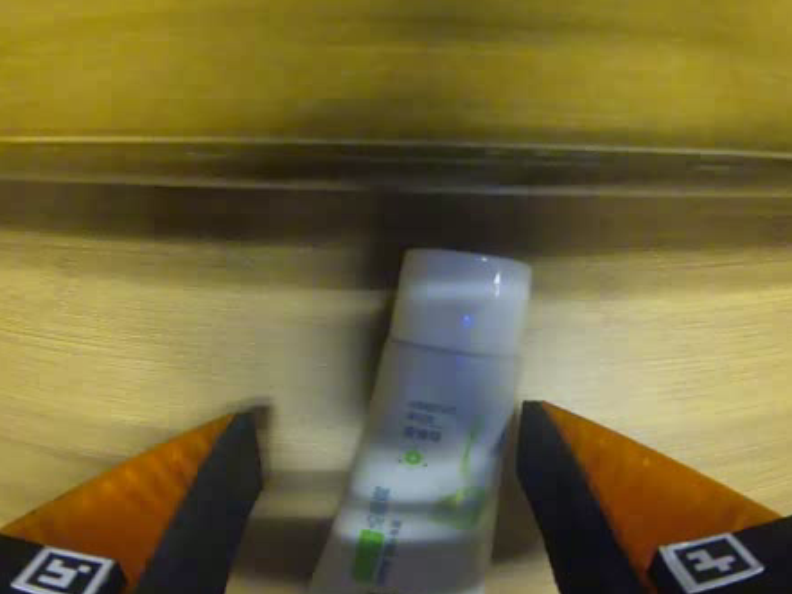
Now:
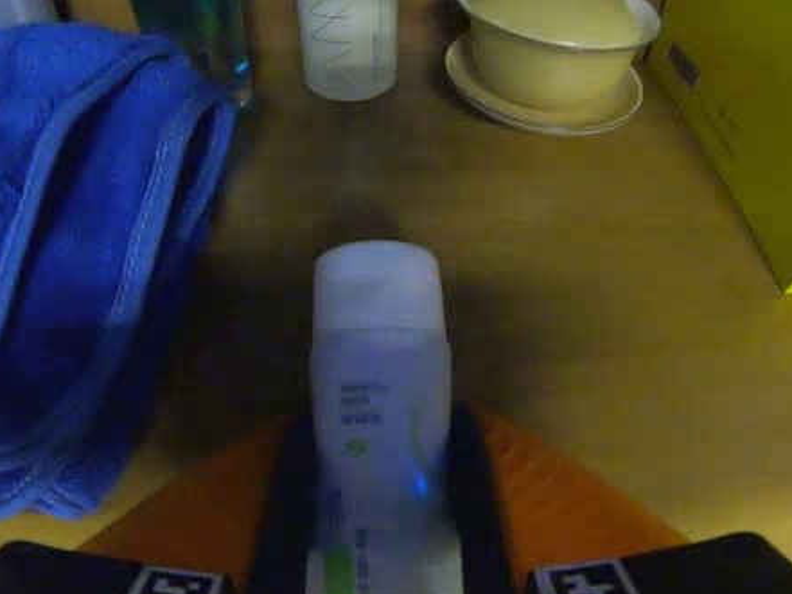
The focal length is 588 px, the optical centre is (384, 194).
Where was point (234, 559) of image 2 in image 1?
on the gripper
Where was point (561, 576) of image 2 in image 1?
on the gripper
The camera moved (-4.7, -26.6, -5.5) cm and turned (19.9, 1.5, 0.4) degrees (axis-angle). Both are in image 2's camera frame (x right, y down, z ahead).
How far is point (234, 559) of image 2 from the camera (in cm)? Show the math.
Match in image 1: it moves with the camera, so can't triangulate
Depth ≈ 7.3 cm
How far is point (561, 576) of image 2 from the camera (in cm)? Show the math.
Match in image 1: it moves with the camera, so can't triangulate
Depth ≈ 6.1 cm
